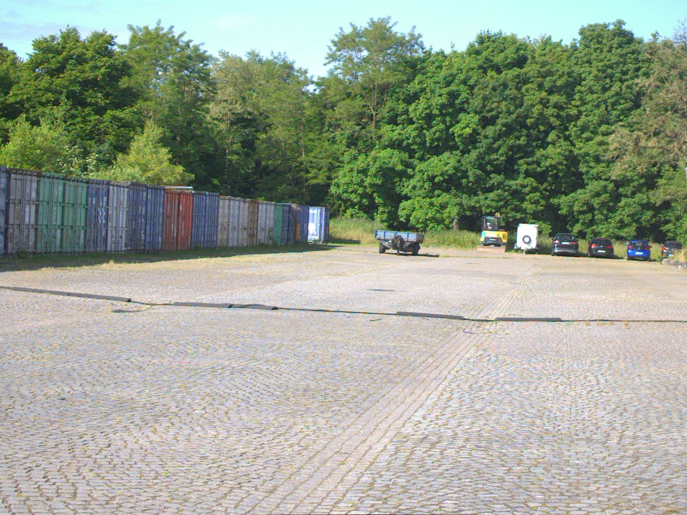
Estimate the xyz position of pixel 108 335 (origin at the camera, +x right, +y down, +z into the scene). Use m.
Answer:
(-2.91, 0.96, 18.23)

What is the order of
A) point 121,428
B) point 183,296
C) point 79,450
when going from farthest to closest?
1. point 183,296
2. point 121,428
3. point 79,450

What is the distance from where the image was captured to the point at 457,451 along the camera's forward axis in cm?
1033

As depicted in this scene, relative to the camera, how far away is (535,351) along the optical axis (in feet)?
64.3

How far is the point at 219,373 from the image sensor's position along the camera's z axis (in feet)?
47.1

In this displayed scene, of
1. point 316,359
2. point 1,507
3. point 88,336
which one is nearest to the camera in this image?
point 1,507

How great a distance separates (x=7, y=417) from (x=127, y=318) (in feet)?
37.6

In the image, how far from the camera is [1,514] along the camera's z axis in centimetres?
729

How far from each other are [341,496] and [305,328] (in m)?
13.1

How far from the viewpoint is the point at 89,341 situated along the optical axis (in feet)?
57.0

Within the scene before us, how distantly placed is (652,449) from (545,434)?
3.31ft

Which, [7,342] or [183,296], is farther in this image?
[183,296]

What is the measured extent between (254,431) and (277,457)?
108 centimetres

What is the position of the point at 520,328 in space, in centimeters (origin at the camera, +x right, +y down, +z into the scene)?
(301, 119, 2494)

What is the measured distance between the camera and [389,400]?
13204 mm

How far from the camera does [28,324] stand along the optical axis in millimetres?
20496

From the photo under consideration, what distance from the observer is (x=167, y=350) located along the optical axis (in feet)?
54.5

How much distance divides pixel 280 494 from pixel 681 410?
5747 millimetres

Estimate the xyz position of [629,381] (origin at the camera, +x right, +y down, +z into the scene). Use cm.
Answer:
(308, 133, 1580)

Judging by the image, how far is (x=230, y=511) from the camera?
777cm

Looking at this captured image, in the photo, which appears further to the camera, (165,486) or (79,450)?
(79,450)

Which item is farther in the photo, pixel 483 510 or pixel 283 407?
pixel 283 407

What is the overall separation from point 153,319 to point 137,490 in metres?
14.2
